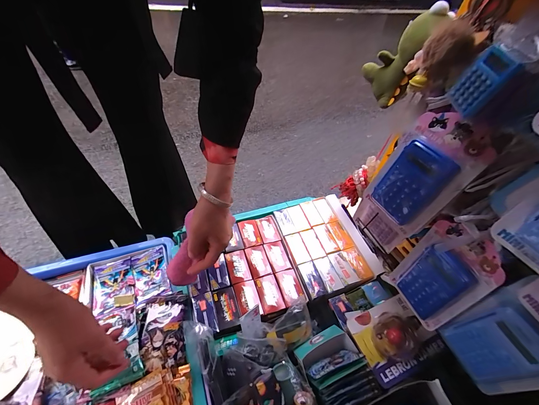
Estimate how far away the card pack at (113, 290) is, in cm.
50.4
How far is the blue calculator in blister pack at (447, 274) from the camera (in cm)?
32.3
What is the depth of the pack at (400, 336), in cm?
42.0
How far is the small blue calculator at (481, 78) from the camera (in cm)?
22.5
